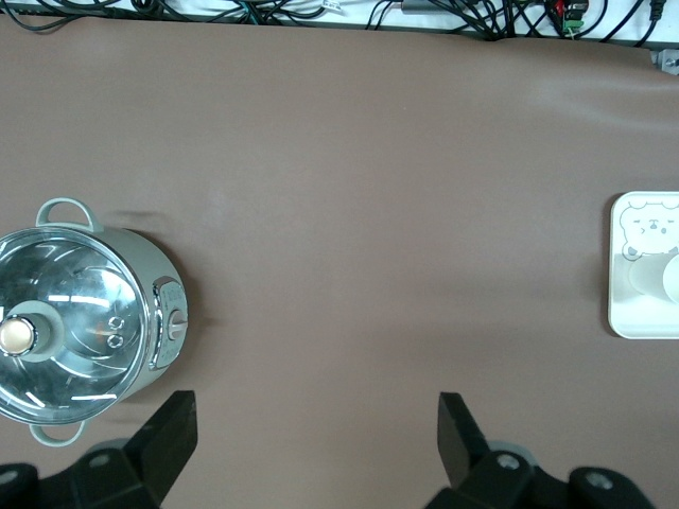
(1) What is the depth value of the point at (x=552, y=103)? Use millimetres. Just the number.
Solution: 614
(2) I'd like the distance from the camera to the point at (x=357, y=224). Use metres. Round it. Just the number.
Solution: 0.62
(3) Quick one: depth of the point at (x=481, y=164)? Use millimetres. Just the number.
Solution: 617
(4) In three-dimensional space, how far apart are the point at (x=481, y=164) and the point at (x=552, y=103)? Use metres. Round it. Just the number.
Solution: 0.14
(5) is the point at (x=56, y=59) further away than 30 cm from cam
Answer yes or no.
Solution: Yes.
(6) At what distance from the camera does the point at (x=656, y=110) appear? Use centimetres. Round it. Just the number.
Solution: 61
